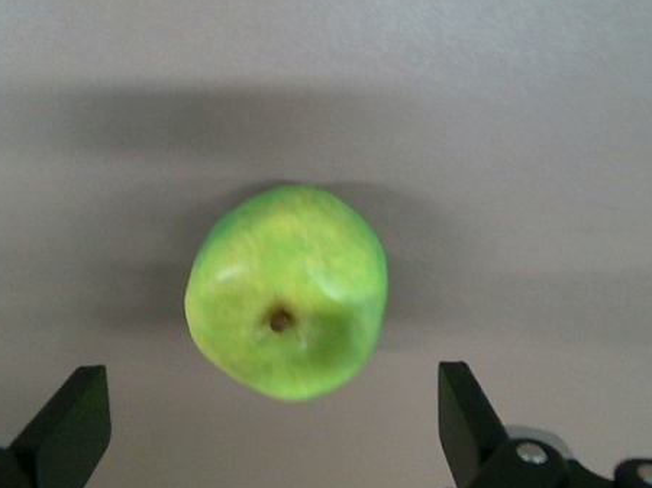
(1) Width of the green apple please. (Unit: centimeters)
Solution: 7.2
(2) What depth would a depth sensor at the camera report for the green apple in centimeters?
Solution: 19.5
